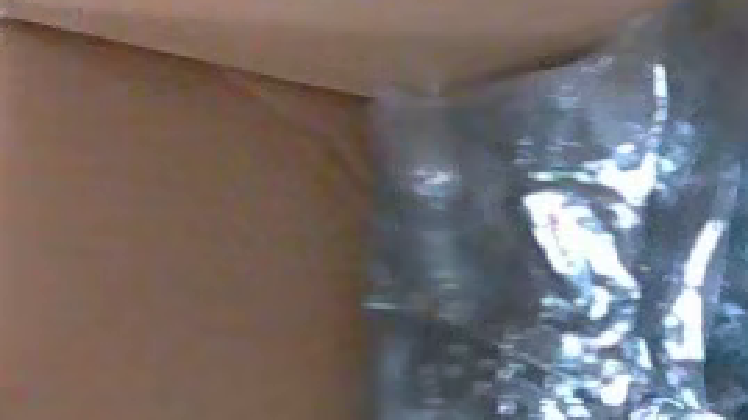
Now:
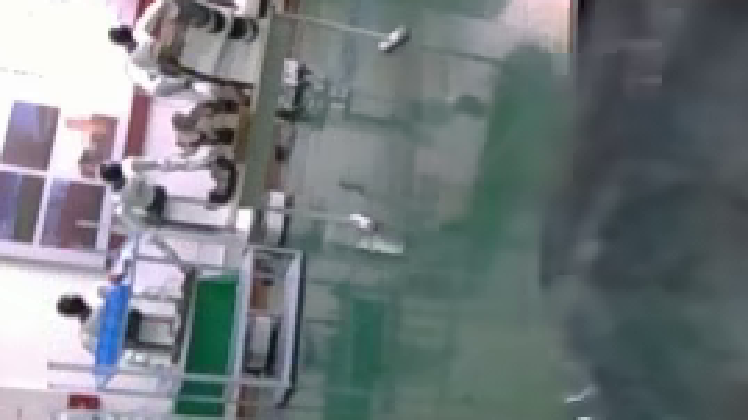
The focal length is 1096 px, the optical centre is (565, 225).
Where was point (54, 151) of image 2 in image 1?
out of view
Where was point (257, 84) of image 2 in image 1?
out of view
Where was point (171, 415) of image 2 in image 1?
out of view
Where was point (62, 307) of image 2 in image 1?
out of view
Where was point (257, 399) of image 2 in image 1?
out of view
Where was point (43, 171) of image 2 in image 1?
out of view
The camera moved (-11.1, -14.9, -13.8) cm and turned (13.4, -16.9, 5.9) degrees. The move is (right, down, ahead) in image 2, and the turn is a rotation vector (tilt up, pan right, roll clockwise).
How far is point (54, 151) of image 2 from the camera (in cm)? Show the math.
In image 1: out of view, so can't triangulate
Depth ≈ 765.0 cm
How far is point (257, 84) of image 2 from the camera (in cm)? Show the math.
In image 1: out of view, so can't triangulate
Depth ≈ 459.3 cm
